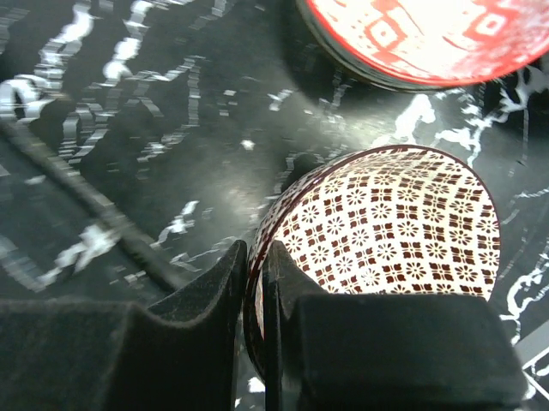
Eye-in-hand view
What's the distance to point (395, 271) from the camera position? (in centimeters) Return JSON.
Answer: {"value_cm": 17.7}
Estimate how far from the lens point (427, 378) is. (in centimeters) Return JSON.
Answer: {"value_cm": 3.0}
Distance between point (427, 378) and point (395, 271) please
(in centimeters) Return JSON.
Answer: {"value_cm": 15.7}
